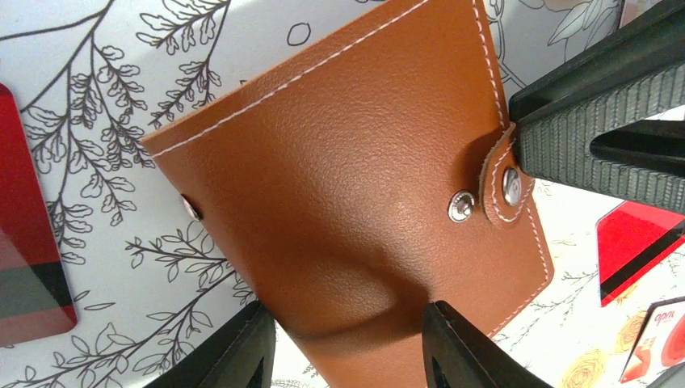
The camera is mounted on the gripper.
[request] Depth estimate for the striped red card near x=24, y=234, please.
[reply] 0.069 m.
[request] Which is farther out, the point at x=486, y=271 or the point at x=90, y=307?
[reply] The point at x=486, y=271.
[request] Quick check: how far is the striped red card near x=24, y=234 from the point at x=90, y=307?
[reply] 0.021 m.
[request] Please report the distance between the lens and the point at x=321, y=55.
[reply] 0.067 m.
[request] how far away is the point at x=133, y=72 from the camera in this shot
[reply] 0.069 m.
